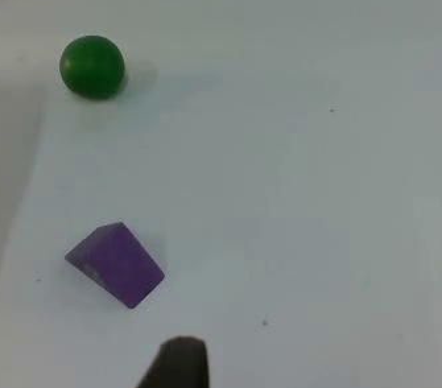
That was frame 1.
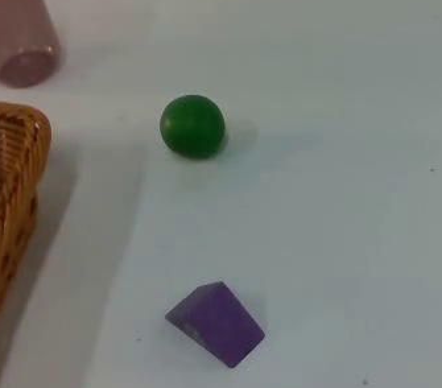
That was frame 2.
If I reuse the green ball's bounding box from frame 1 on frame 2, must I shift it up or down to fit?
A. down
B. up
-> A
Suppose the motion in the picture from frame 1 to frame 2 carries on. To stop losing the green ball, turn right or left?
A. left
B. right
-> B
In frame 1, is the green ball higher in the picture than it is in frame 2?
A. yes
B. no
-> A
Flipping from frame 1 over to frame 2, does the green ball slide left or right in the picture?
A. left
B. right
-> B
